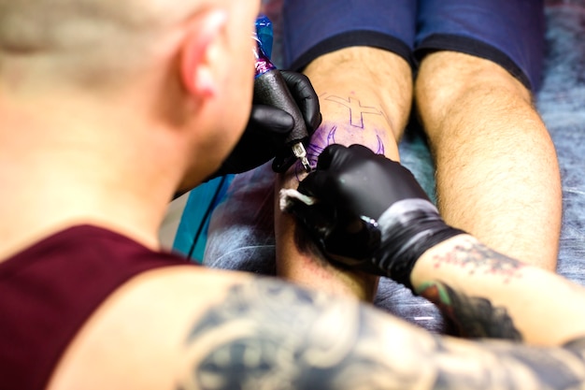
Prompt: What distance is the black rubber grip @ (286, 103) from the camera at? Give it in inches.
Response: Estimated at 47.2 inches.

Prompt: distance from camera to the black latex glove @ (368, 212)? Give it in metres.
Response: Looks like 1.089 metres.

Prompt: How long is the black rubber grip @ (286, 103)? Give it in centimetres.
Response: Best guess, 11.8 centimetres.

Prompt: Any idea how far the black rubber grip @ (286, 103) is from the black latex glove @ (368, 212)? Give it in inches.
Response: approx 7.7 inches

